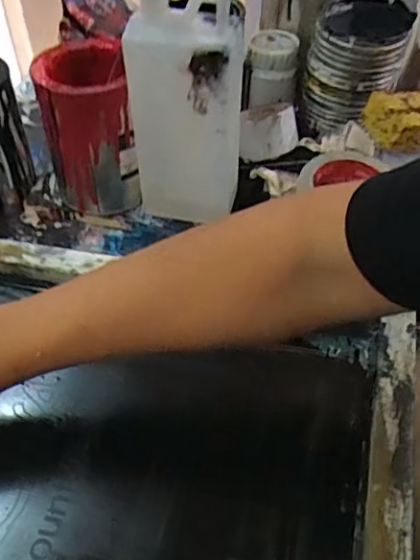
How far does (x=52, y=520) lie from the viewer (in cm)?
38.4

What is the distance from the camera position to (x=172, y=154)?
0.559 metres

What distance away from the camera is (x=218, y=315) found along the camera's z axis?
0.346 meters

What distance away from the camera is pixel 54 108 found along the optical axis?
1.774 feet

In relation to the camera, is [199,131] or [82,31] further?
[82,31]

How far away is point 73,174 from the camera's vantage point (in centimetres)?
59.3

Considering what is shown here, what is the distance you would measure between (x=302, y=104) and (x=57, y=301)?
0.482 meters

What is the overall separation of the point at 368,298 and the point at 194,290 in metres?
0.105

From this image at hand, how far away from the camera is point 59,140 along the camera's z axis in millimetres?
567

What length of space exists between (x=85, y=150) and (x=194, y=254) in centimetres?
27.6

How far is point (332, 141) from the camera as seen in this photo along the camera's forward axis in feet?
2.096

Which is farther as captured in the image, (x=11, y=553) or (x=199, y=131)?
(x=199, y=131)

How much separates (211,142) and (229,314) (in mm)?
243

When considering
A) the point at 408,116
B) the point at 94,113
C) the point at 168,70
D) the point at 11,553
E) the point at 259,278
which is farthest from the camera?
the point at 408,116

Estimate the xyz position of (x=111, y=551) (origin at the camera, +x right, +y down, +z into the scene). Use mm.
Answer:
(-68, 189, 372)

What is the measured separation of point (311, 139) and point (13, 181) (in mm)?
335

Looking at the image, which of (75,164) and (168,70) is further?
(75,164)

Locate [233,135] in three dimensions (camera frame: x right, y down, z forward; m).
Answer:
(0.021, -0.131, 0.524)

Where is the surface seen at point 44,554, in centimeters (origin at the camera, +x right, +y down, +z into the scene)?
(-11.5, 19.0, 36.9)

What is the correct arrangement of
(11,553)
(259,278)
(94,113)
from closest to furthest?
(259,278) < (11,553) < (94,113)

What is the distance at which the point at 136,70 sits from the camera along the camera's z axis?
49.8 cm

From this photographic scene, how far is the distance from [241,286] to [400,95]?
15.65 inches

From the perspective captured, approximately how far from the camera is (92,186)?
59.9cm
